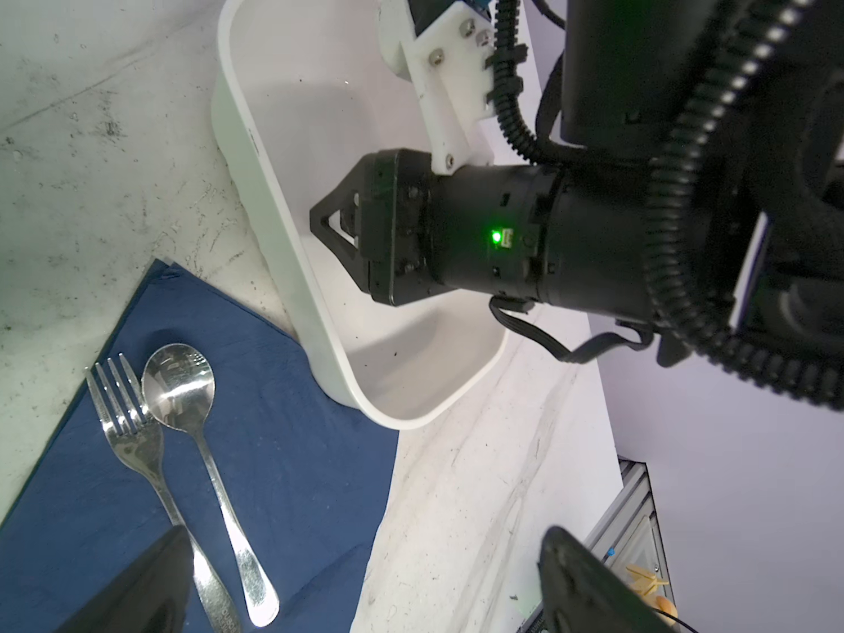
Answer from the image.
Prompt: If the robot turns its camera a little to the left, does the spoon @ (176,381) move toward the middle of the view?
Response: yes

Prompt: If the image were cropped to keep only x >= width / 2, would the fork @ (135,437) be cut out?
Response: yes

